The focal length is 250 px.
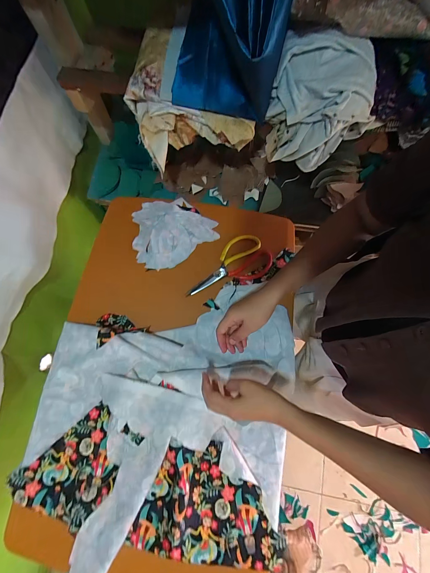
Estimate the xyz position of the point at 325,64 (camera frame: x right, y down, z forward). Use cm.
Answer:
(18.4, -36.9, 41.6)

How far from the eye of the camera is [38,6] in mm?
477

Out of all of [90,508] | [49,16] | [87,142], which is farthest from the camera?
[87,142]

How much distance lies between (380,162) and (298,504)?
4.228 ft

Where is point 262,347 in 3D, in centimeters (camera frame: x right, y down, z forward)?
(9.8, 12.3, 51.0)

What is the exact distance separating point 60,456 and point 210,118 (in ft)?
2.301

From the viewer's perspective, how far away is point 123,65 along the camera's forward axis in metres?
0.689

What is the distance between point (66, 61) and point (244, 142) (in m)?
0.482

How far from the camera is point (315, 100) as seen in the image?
43.2 cm

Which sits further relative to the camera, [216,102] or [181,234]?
[181,234]

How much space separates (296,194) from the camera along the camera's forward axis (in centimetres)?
75.6

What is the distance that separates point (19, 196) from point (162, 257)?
35.2 cm

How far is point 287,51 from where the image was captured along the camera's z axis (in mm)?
415

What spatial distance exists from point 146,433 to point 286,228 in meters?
0.531

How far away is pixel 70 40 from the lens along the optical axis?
1.904 ft

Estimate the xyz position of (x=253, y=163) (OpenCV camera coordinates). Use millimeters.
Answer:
(110, -355, 724)

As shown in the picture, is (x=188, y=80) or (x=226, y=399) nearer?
(x=226, y=399)

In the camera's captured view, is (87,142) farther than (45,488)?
Yes

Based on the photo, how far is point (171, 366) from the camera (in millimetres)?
501

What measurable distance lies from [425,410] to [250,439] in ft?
1.108

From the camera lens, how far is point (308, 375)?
557 mm

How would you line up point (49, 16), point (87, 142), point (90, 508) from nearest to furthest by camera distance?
point (90, 508) → point (49, 16) → point (87, 142)

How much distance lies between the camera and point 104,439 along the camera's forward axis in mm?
482
